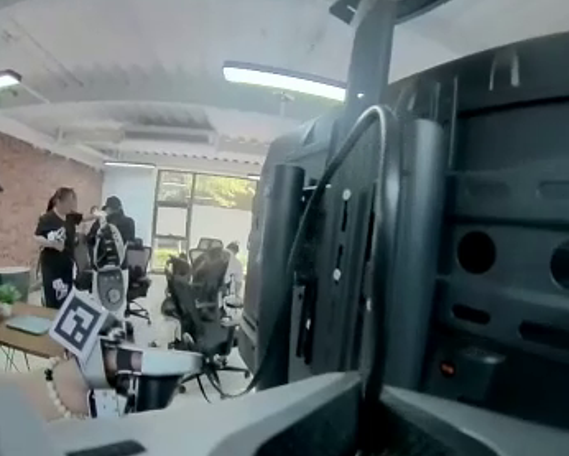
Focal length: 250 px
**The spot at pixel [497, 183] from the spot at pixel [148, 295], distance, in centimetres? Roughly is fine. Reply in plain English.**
Close to 503 cm.

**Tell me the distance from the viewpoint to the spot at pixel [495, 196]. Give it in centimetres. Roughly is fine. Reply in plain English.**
Its depth is about 13 cm.

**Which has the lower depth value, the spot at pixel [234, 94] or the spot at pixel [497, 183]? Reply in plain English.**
The spot at pixel [497, 183], by the look of it.

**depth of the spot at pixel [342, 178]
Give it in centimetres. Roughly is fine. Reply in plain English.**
About 29 cm.

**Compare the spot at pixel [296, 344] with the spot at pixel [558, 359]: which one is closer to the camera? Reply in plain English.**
Going with the spot at pixel [558, 359].

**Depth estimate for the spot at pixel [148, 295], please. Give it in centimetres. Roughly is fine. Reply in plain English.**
Maybe 431 cm.

